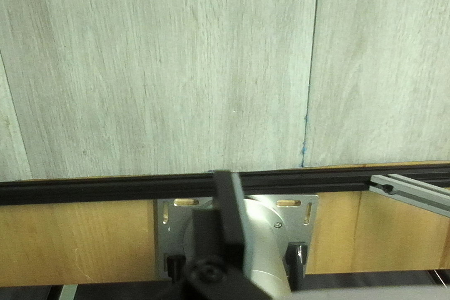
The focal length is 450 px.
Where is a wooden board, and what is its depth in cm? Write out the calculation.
Pixel: (156, 53)
Opposite edges: (7, 72), (308, 72)
Apparent size = 308 − 7 = 301 px
Physical size ≈ 30.4 cm
Distance from the camera = focal length × physical size ÷ apparent size = 450 × 30.4 ÷ 301 = 45.4 cm
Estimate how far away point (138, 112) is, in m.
0.475
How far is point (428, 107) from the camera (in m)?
0.468
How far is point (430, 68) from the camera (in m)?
0.448
